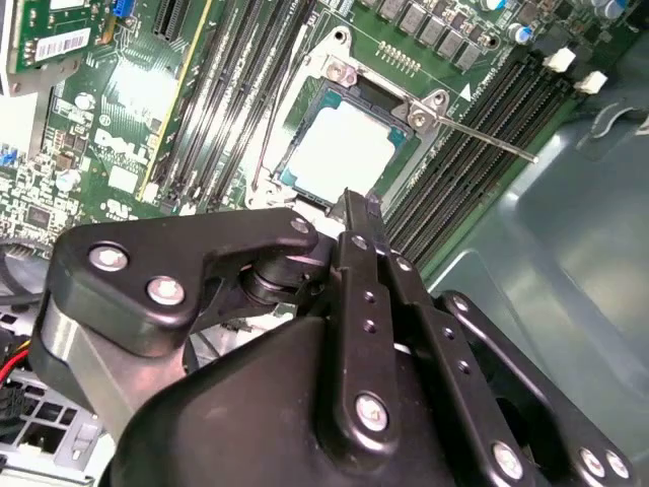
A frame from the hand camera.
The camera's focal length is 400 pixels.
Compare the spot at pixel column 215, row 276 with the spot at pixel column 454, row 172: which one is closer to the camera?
the spot at pixel column 215, row 276

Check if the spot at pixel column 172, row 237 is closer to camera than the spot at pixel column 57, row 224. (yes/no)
yes

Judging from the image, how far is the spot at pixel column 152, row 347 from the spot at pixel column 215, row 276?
3.0 centimeters

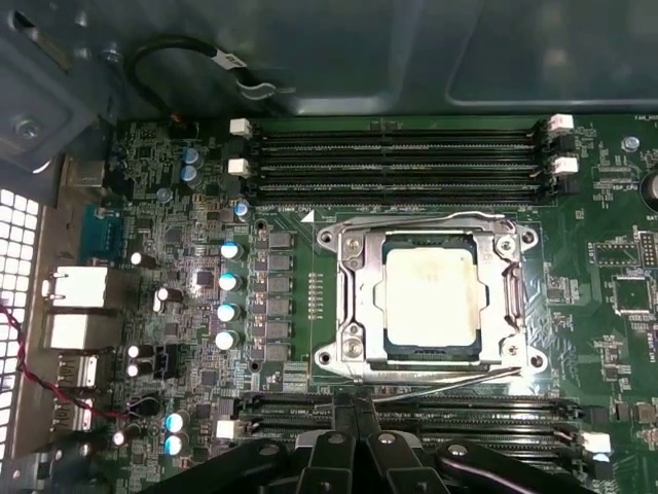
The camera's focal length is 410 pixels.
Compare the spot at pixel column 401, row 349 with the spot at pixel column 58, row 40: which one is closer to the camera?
the spot at pixel column 58, row 40

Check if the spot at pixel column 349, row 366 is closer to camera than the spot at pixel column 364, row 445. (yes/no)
no

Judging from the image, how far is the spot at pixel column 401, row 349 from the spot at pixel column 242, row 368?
7.3 centimeters

